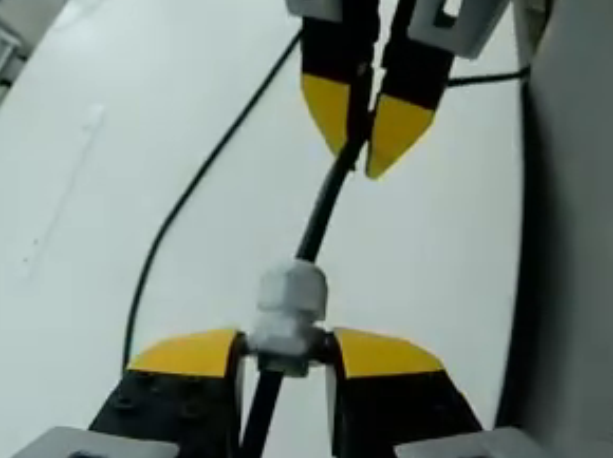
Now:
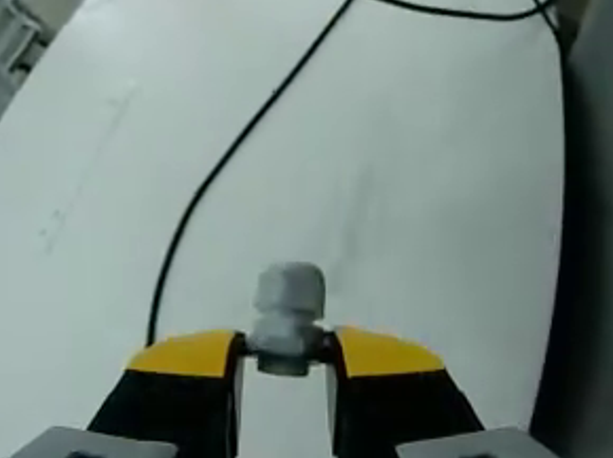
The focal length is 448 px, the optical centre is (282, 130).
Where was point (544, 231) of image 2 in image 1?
[508, 246]
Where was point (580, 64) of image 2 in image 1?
[539, 78]
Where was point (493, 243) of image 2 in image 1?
[458, 259]
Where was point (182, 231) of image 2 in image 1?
[160, 252]
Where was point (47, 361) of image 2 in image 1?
[40, 383]
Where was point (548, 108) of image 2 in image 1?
[512, 121]
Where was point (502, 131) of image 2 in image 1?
[465, 146]
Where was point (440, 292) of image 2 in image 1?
[407, 309]
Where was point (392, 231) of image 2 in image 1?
[359, 249]
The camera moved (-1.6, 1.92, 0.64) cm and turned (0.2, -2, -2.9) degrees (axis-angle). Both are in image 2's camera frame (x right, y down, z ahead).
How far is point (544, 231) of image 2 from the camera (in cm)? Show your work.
In image 1: (508, 246)
Lens distortion: too large to triangulate
Depth by eye ≈ 24.8 cm
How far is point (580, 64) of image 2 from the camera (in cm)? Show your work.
In image 1: (539, 78)
Lens distortion: too large to triangulate
Depth by eye ≈ 28.0 cm
